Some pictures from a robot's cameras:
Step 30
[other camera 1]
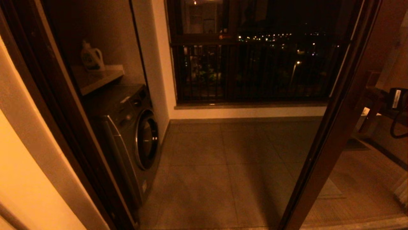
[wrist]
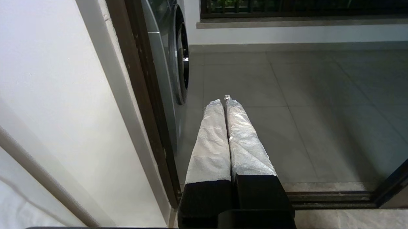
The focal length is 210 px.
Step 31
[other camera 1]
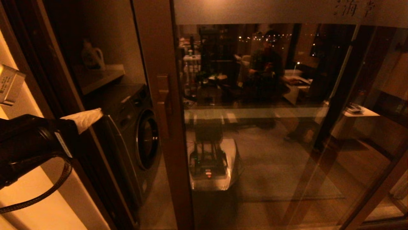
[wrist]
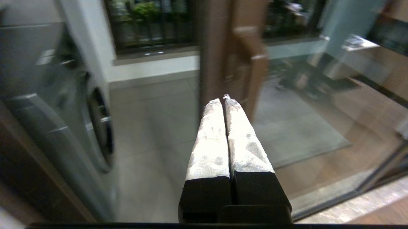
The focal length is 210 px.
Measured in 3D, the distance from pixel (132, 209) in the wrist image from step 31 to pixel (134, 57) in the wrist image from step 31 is 1.5 metres.
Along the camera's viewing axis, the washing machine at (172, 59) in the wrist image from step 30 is 1.0 metres out.
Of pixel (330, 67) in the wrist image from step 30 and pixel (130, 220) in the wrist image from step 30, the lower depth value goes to pixel (130, 220) in the wrist image from step 30.
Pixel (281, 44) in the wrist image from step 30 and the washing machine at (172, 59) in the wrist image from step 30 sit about 1.7 metres from each other.
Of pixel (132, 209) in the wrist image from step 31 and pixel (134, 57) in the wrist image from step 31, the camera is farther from pixel (134, 57) in the wrist image from step 31.
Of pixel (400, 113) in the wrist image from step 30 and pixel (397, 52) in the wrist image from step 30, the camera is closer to pixel (400, 113) in the wrist image from step 30.
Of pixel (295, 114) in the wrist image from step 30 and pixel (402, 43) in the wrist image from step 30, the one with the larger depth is pixel (402, 43) in the wrist image from step 30.
